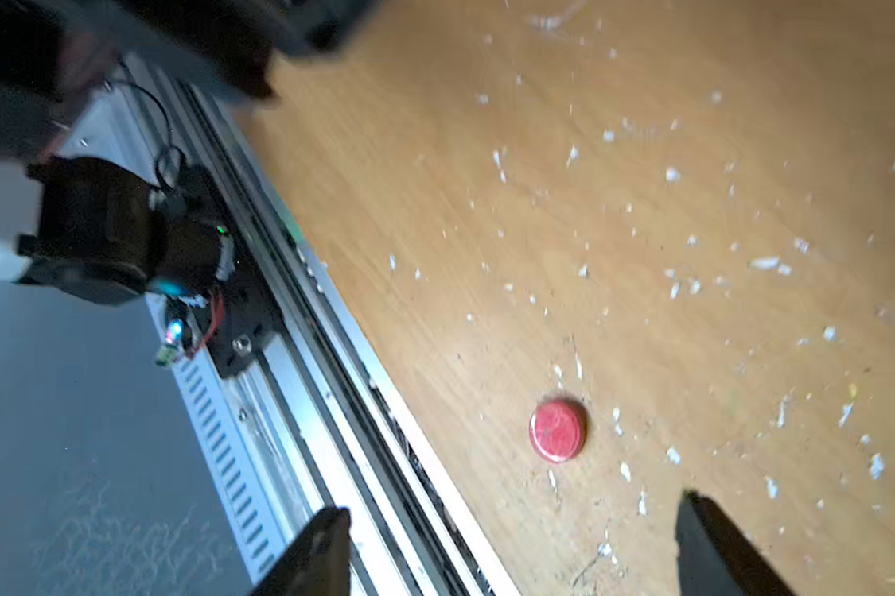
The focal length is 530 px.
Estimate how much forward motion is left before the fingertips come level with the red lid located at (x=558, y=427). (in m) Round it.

0.18 m.

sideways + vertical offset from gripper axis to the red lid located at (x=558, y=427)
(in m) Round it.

Right 0.03 m, down 0.16 m.

